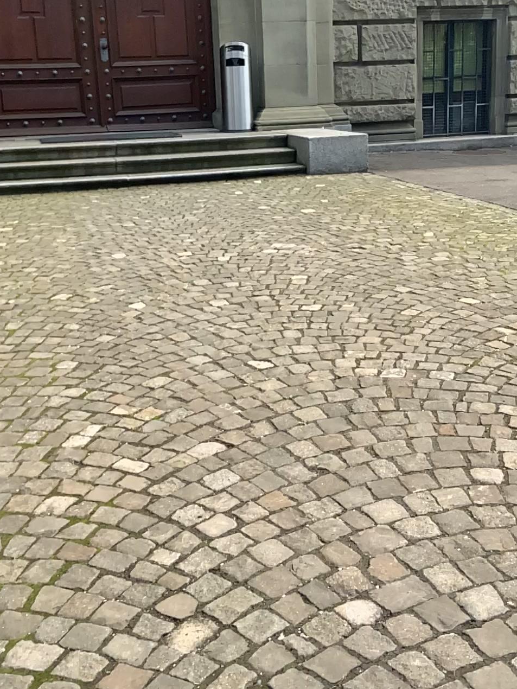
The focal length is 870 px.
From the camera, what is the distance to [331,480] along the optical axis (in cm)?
261

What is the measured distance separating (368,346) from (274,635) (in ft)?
6.49

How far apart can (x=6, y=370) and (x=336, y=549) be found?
1.93 m

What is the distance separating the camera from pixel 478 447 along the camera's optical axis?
2.78 m

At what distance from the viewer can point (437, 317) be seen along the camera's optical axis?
4.14 m

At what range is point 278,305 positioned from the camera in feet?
14.4

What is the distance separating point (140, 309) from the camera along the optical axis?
4.43 meters

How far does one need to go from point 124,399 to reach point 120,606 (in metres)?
1.31

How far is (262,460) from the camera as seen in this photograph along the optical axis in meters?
2.76

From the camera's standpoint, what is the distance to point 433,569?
2137 millimetres

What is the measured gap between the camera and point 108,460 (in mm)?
2802

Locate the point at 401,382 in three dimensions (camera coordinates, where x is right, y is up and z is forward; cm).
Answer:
(55, -15, 334)

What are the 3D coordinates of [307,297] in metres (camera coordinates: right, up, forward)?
(0.25, 0.24, 4.51)

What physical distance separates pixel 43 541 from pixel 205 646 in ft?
2.12

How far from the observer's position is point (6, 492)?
8.61ft

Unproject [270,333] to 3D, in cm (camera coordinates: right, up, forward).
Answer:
(6, 5, 395)
